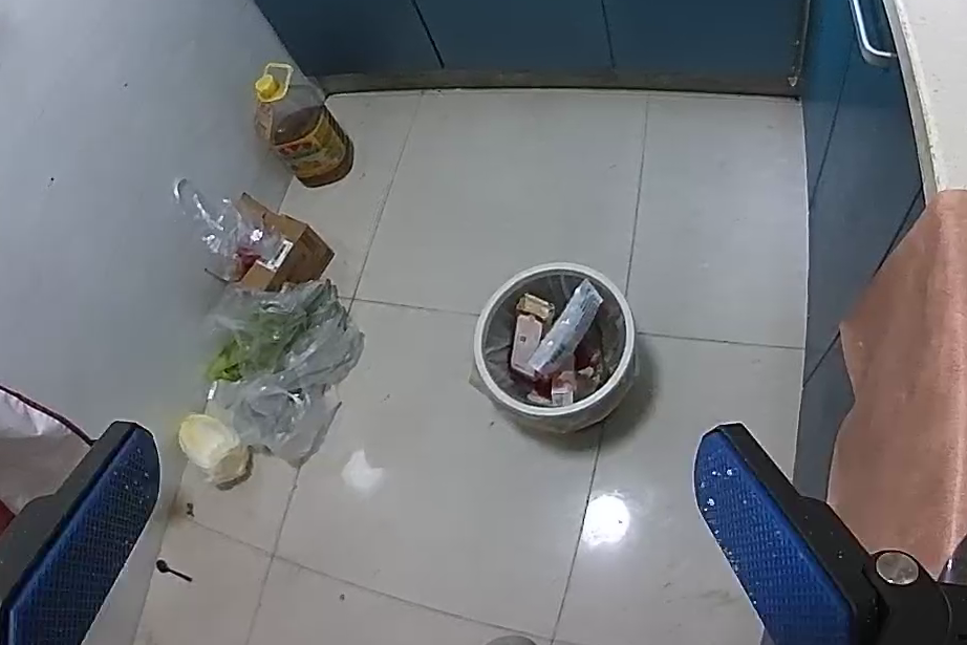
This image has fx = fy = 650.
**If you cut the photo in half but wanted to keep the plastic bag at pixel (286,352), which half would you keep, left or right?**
Left

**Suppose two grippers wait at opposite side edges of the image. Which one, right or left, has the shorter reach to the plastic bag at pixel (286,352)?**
Left

